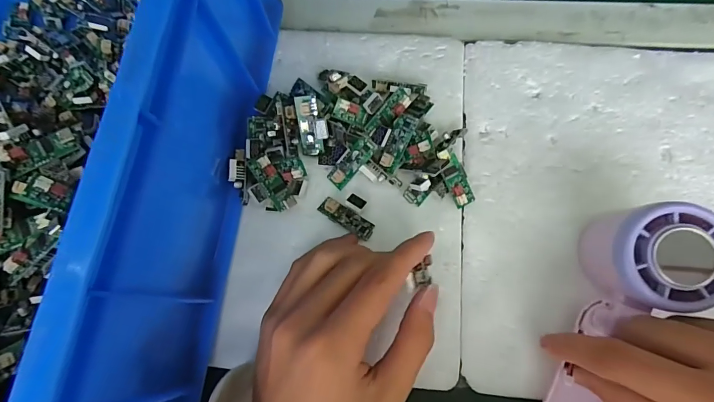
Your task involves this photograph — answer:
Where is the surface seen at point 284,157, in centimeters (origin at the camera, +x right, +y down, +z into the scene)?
(-4.8, -2.9, 25.8)

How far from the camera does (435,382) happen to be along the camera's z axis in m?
0.237

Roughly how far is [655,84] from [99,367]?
0.378 m

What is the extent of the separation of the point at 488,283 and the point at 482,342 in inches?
1.44

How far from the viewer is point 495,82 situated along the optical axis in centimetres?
29.0

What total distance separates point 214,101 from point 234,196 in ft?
0.215

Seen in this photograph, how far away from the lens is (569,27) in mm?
313

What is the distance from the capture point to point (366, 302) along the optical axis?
192 mm

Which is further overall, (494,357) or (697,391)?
(494,357)

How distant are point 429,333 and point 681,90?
0.261 m

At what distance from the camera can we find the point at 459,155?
10.94 inches

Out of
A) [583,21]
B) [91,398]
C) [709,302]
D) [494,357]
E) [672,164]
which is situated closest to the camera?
[91,398]

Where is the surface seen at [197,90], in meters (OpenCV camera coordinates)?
(-0.084, -0.058, 0.204)

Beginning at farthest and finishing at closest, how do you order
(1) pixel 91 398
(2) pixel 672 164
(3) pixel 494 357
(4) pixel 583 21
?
1. (4) pixel 583 21
2. (2) pixel 672 164
3. (3) pixel 494 357
4. (1) pixel 91 398

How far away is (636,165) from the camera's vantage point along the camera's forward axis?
0.881ft

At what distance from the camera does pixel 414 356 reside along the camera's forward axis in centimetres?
20.5

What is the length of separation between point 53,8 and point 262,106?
0.204 meters

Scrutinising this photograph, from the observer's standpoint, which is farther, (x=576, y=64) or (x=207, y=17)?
(x=576, y=64)

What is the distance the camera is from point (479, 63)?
29.5 centimetres

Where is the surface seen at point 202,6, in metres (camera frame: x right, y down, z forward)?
(-0.080, -0.101, 0.202)

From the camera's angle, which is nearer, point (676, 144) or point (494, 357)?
point (494, 357)

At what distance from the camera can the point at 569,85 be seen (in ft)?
0.939

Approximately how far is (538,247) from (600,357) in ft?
0.261
